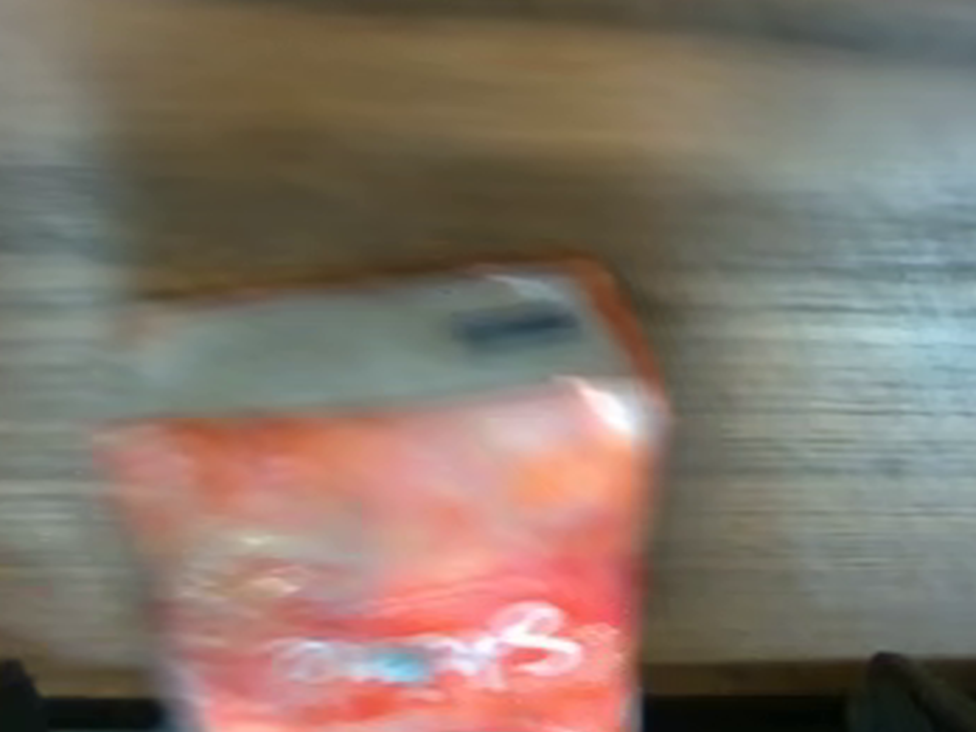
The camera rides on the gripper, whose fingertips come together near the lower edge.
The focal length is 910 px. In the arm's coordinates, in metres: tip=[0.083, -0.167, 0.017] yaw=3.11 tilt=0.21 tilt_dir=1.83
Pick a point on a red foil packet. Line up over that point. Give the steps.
Red foil packet: at (380, 450)
Spot straight below the gripper: (442, 665)
Gap right in the image ≈ -0.006 m
Gap up in the image ≈ 0.029 m
Image right, in the arm's axes = (cos(yaw), sin(yaw)) = (cos(3.11), sin(3.11)) = (-1.000, 0.032)
Image up, in the arm's axes = (-sin(yaw), cos(yaw)) = (-0.032, -1.000)
Move = gap right × image right + gap up × image up = -0.006 × (-1.000, 0.032) + 0.029 × (-0.032, -1.000) = (0.005, -0.029) m
Target = tip + move = (0.083, -0.167) + (0.005, -0.029) = (0.088, -0.196) m
Distance to move = √(0.005² + (-0.029)²) = 0.029 m
Already lined up (within 0.02 m)? 0.029 ≥ 0.02, so no
